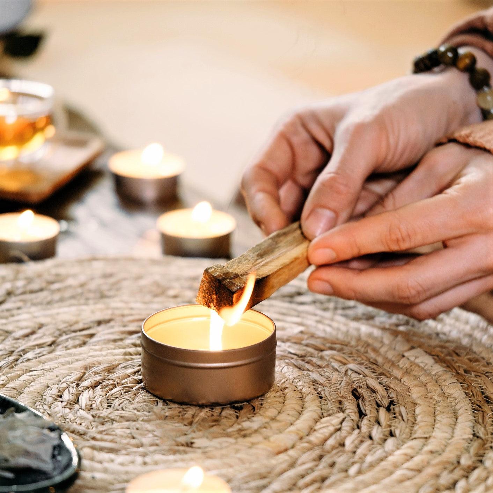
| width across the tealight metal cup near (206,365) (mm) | 58 |
